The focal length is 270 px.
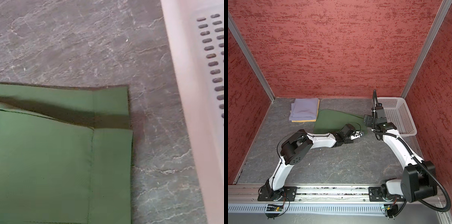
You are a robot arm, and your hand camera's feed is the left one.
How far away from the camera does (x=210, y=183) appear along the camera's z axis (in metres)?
0.16

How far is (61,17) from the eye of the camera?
1.204ft

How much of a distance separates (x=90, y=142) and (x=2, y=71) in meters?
0.16

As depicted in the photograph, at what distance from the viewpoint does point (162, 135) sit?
283 mm

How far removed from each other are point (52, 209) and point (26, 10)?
0.26m

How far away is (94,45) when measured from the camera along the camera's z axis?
0.34 meters

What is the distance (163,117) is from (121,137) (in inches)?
1.92

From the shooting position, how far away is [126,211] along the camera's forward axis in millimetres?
254

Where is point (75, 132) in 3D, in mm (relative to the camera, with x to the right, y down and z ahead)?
(-39, 21, 292)

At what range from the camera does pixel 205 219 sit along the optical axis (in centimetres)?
24.7

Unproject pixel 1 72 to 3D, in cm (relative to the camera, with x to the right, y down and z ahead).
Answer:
(-13.9, -4.6, 35.4)

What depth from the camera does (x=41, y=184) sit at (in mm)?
274

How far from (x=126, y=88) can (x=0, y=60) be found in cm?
17.1

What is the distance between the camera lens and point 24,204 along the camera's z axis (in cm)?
26.5

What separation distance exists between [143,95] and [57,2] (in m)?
0.18

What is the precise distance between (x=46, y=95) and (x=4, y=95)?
0.06m

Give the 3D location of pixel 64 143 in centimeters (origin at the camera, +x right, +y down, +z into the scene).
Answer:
(-5.0, 3.2, 28.9)

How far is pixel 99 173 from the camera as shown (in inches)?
10.74
